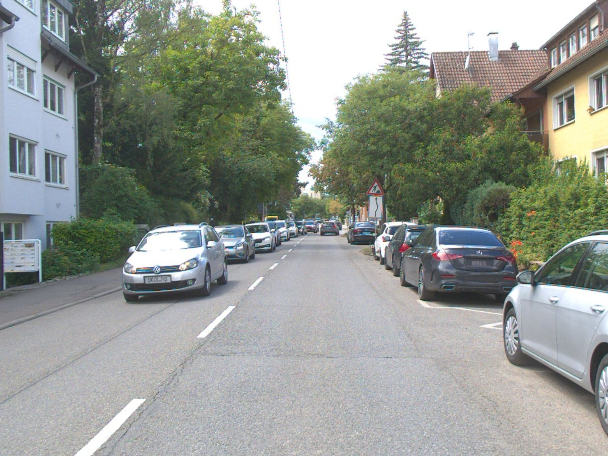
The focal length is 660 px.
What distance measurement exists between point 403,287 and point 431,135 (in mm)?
13835

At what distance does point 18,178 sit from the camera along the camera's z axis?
21.3 meters

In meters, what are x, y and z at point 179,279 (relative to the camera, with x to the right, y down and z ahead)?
(-2.49, 0.99, 13.42)

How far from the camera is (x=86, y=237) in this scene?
23191 mm

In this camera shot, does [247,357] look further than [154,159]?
No

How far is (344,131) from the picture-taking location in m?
29.3

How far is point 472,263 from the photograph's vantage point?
12256 mm

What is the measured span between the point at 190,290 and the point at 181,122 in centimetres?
2702

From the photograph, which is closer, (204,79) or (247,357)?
(247,357)

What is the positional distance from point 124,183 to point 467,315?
72.6 feet

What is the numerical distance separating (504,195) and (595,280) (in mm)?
17574

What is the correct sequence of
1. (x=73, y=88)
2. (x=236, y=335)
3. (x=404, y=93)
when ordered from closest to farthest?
(x=236, y=335) → (x=73, y=88) → (x=404, y=93)

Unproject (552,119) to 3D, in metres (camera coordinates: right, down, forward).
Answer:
(11.17, -4.64, 29.49)

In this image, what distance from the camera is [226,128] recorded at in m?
39.1

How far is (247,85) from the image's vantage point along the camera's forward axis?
3742cm

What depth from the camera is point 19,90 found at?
21.7 metres

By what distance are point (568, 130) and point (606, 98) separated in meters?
3.34

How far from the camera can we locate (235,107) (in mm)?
39239

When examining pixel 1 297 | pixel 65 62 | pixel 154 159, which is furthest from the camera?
pixel 154 159

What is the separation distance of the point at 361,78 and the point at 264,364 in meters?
24.9

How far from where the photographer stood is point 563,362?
5.90 m

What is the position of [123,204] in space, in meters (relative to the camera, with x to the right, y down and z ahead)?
(-7.95, -0.99, 29.51)

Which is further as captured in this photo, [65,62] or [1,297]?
[65,62]
